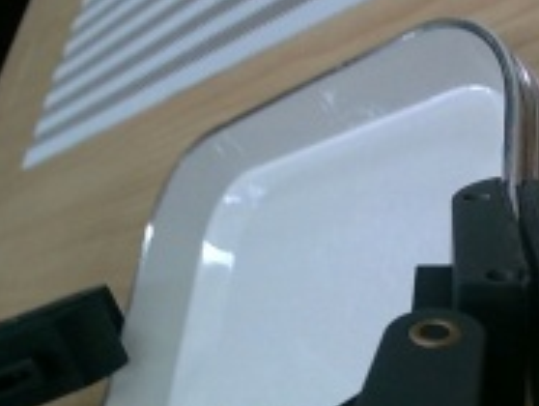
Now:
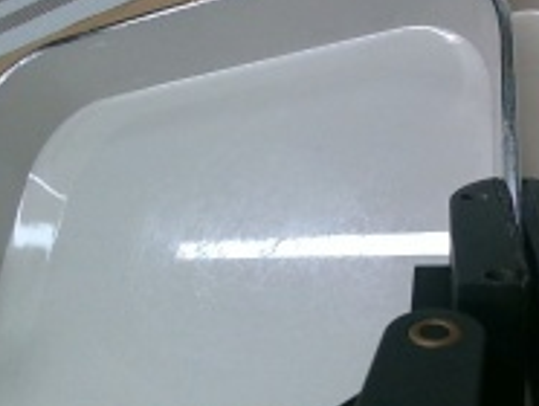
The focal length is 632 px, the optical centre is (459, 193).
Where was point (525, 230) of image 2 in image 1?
on the gripper
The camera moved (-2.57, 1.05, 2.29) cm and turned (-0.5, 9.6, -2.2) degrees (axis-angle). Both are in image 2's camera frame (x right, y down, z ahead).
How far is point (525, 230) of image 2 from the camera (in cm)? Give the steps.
In image 1: it moves with the camera, so can't triangulate
Estimated depth ≈ 8.7 cm
